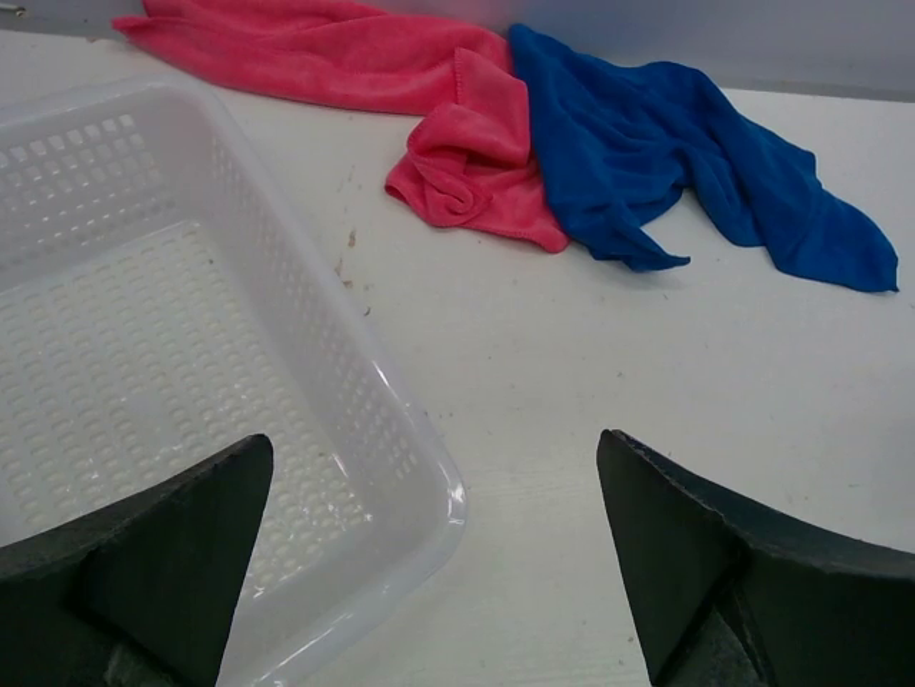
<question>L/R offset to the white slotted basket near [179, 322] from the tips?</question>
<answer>For the white slotted basket near [179, 322]: 193mm to the left.</answer>
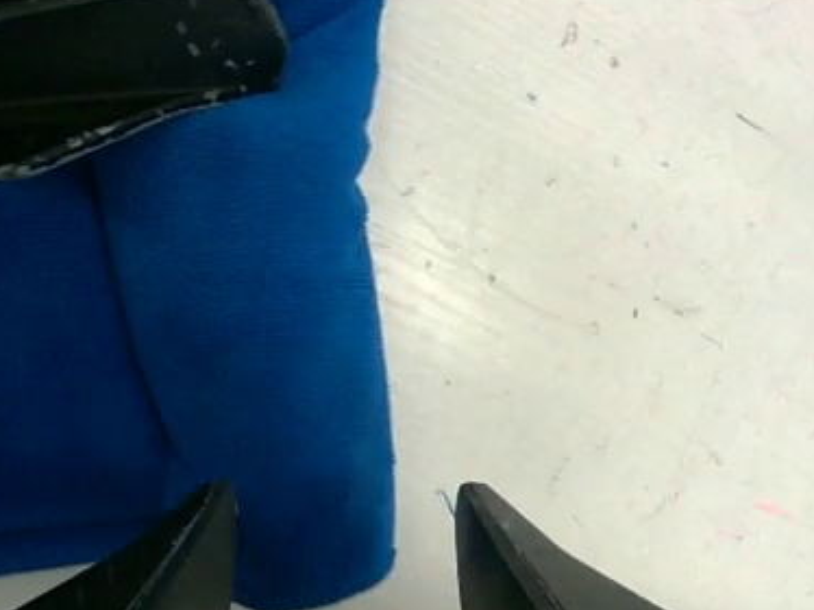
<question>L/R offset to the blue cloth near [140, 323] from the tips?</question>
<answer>For the blue cloth near [140, 323]: 41mm to the left.</answer>
